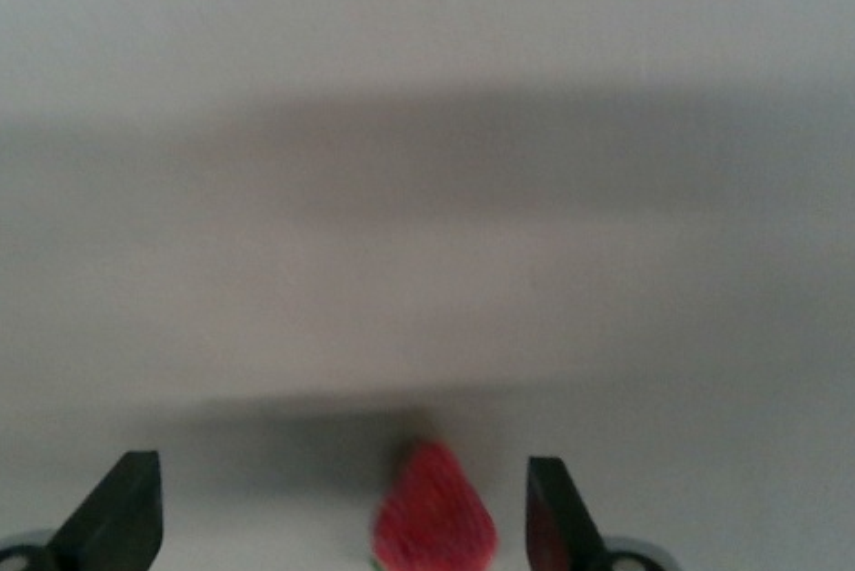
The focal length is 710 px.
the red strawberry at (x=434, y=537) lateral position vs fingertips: Right: 0.8 inches
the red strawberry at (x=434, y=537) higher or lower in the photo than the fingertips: Lower
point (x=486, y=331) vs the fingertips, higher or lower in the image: Higher
